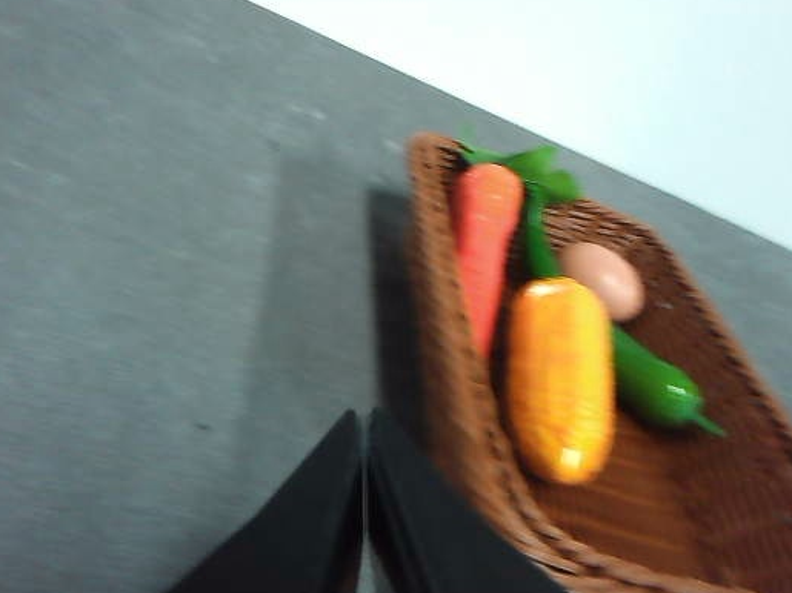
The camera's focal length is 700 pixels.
### For the next grasp on the basket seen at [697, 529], shift left or shift right?
right

### what's the side-to-side gap from the fingers to the orange carrot
Give it in mm.
right 68

### As viewed from the wrist camera, by how much is the basket above or below the gripper's line (mm)?
down 162

### Is the green chili pepper seen at [663, 397] left or right of the gripper, and by how much (mm)?
right 150

